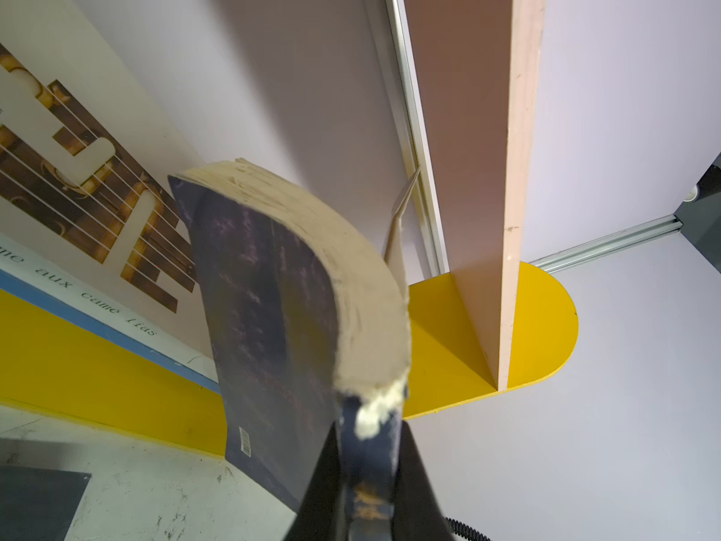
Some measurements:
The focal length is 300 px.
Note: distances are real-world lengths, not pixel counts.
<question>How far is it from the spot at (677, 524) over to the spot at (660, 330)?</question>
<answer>12.4 inches</answer>
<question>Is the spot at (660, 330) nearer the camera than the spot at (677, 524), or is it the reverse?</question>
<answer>the spot at (677, 524)</answer>
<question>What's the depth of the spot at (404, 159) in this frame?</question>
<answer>16.8 inches</answer>
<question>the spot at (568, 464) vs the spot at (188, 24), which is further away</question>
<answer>the spot at (568, 464)</answer>
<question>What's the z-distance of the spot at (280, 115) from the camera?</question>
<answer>14.9 inches</answer>
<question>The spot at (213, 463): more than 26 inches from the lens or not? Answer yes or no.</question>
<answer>no</answer>
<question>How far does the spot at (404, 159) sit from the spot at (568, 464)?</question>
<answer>23.5 inches</answer>
